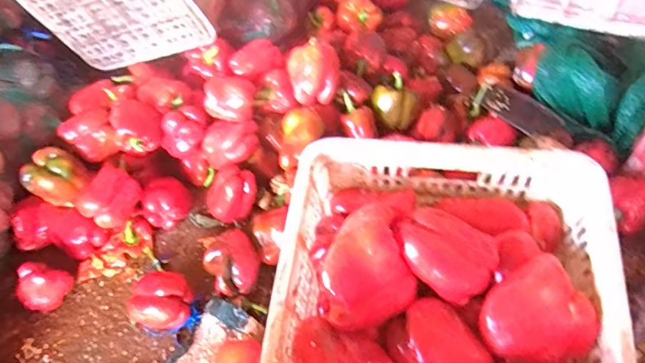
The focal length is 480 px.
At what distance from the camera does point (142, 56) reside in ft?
3.501

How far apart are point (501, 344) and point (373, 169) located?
0.258 metres

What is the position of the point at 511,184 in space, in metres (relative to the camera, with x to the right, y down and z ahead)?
(0.245, 0.003, 0.628)

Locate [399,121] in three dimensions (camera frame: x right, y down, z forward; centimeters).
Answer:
(16.3, -12.5, 101.8)

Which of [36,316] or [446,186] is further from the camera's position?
[36,316]

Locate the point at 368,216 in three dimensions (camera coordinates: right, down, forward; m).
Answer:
(0.054, 0.041, 0.570)

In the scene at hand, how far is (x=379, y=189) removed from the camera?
0.680m

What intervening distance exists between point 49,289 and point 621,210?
1039 millimetres

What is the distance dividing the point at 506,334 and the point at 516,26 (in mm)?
891

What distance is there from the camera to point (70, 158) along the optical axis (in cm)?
93.5

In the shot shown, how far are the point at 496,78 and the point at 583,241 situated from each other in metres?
0.644

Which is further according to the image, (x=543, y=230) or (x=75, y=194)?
(x=75, y=194)

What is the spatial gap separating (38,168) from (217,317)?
0.445m

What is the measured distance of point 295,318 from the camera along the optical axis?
1.863ft

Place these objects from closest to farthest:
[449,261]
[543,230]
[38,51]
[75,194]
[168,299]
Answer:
[449,261] → [543,230] → [168,299] → [75,194] → [38,51]

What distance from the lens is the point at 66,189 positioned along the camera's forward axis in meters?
0.918

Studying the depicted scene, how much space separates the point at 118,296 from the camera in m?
0.892

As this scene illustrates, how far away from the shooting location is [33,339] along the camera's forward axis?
0.841m

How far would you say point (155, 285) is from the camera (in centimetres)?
79.7

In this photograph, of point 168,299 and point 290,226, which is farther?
point 168,299

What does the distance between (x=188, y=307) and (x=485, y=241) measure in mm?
513

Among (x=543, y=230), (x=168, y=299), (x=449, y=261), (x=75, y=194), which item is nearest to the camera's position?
(x=449, y=261)

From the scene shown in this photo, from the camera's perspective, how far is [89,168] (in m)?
0.950
